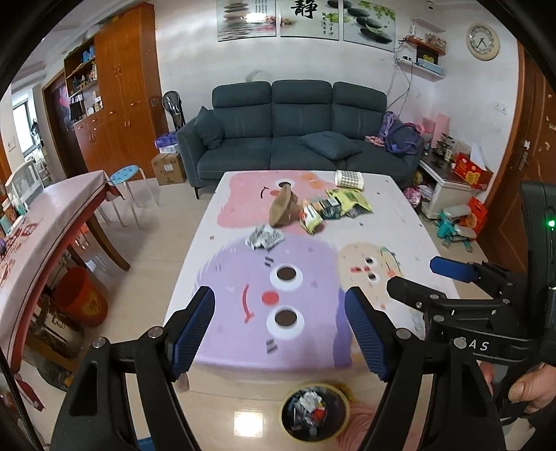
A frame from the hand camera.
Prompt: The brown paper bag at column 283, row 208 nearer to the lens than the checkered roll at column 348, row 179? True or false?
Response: true

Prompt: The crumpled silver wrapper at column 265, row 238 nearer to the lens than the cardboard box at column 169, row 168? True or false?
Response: true

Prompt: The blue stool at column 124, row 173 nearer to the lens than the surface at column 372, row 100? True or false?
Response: true

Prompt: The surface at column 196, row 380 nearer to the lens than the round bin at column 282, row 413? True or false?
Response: false

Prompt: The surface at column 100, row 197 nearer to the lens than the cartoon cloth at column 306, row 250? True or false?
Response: false

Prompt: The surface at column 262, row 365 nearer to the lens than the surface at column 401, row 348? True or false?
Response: false

